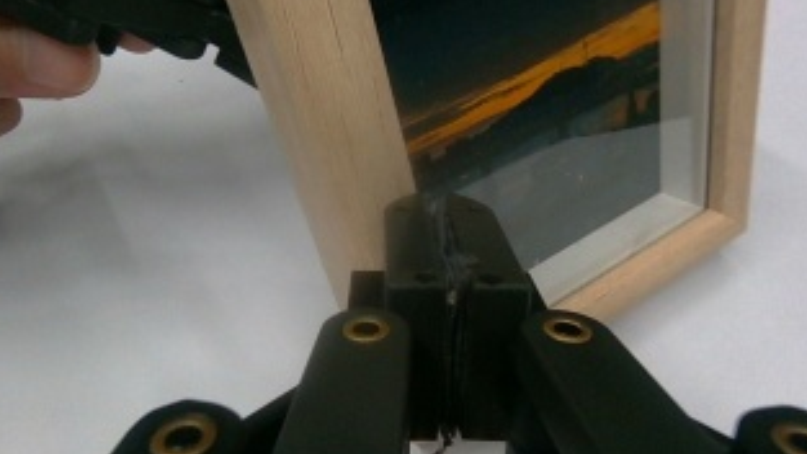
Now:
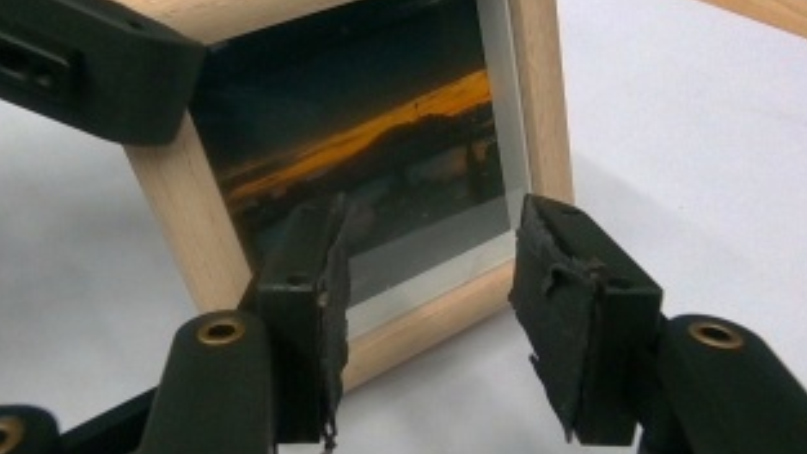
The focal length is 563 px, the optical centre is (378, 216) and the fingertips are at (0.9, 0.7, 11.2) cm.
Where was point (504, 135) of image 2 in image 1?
[669, 81]
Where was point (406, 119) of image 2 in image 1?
[574, 63]
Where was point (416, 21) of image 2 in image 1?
out of view
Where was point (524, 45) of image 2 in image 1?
out of view
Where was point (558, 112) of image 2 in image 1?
[756, 48]
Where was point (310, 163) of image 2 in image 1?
[473, 117]
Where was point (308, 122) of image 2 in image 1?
[473, 65]
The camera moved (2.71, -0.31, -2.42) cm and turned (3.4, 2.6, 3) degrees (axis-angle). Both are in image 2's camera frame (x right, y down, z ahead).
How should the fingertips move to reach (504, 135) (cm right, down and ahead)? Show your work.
Same point in image 1: (669, 81)
Lens distortion: small
Corrected for the turn = (669, 81) rotated by (-3.4, -2.6, -3) degrees = (628, 105)
Shift in x = 628 - 504 = 124 px
Pixels from centre = 628 - 378 = 250 px
Depth = (focal length * move right - pixels from centre * move ahead) / shift = (563 * 2.71 - 250 * (-2.42)) / 124 = (1525.73 - (-605)) / 124 = 2130.73 / 124 = 17.2 cm
Right of the camera = (x - centre x) * depth / focal length = (504 - 378) * 17.2 / 563 = 3.8 cm
Down from the camera = (y - centre y) * depth / focal length = (135 - 216) * 17.2 / 563 = -2.5 cm
Offset = (right, down, depth) - fingertips = (3.8, -2.5, 17.2) - (0.9, 0.7, 11.2) = (2.9, -3.2, 6.0) cm
If I closed now, would that point be between the fingertips? no
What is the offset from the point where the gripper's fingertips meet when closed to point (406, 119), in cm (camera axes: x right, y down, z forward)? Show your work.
Same point in image 1: (574, 63)
Lens distortion: small
Corrected for the turn = (574, 63) rotated by (-3.4, -2.6, -3) degrees = (536, 91)
Shift in x = 536 - 406 = 130 px
Pixels from centre = 536 - 378 = 158 px
Depth = (focal length * move right - pixels from centre * move ahead) / shift = (563 * 2.71 - 158 * (-2.42)) / 130 = (1525.73 - (-382.36)) / 130 = 1908.09 / 130 = 14.7 cm
Right of the camera = (x - centre x) * depth / focal length = (406 - 378) * 14.7 / 563 = 0.7 cm
Down from the camera = (y - centre y) * depth / focal length = (119 - 216) * 14.7 / 563 = -2.5 cm
Offset = (right, down, depth) - fingertips = (0.7, -2.5, 14.7) - (0.9, 0.7, 11.2) = (-0.2, -3.2, 3.5) cm
If I closed now, would that point be between the fingertips? no
